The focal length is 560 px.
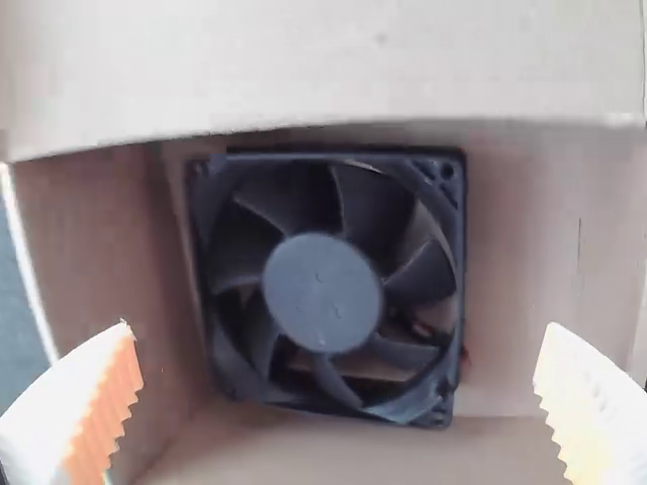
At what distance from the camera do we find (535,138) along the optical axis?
0.180 metres

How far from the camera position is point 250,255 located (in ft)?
0.645

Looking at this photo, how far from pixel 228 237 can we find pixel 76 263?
0.190 ft

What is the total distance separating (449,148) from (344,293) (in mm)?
61

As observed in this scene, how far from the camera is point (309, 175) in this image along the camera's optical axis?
0.180 m

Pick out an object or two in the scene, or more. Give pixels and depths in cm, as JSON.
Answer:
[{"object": "cooling fan", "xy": [329, 293], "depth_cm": 18.5}]

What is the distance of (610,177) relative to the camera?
0.176 meters

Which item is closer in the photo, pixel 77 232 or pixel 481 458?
pixel 77 232

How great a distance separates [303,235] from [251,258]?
0.087 ft

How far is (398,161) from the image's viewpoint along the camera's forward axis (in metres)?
0.165

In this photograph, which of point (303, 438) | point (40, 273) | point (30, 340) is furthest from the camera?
point (30, 340)

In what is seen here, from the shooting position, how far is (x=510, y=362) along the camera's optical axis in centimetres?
20.7

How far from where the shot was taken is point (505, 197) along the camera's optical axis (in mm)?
189

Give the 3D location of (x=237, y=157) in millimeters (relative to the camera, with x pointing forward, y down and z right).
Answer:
(182, -33, -31)

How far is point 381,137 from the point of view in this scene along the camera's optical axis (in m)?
0.194

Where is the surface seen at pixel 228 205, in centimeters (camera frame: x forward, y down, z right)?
(19.2, -1.7, -3.6)

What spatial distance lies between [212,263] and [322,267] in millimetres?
46

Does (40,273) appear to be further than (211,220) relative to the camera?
No
